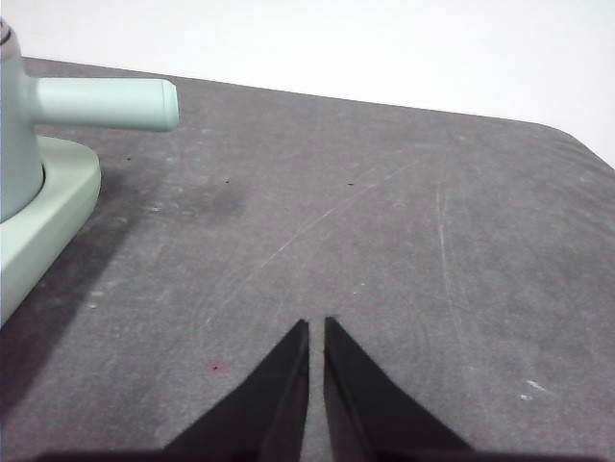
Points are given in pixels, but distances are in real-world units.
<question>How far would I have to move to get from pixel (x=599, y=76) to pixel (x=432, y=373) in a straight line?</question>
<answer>64.9 cm</answer>
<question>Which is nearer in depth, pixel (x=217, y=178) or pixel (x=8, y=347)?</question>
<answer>Pixel (x=8, y=347)</answer>
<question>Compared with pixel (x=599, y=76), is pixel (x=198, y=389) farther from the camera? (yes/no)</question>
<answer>No</answer>
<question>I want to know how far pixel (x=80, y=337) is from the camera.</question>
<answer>25.2 cm</answer>
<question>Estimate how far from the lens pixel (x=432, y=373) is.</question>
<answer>26.5 cm</answer>
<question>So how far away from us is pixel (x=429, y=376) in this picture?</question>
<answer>26.3 cm</answer>
